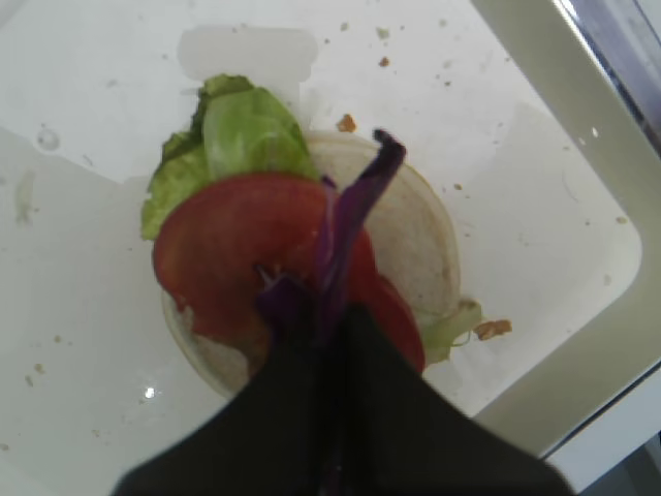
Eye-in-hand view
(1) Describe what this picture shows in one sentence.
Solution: A gripper, dark and blurry at the bottom of the view, is over a round piece of bread topped with lettuce, red tomato slices and purple strips on a crumb-strewn white surface.
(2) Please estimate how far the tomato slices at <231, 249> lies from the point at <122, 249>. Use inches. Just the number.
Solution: 2
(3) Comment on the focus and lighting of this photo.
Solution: The image is somewhat soft, with the gripper dark and blurred in the foreground and shadows across the white surface.
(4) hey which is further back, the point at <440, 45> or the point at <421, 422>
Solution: point at <440, 45>
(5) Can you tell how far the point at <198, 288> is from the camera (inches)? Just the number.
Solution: 5
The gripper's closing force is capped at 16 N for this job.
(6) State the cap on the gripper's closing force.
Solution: 16 N
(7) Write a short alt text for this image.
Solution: Gripper above an open sandwich with tomato and lettuce
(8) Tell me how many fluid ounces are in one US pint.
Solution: One US pint contains 16 US fluid ounces.
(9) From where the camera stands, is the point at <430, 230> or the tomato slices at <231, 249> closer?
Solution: tomato slices at <231, 249>
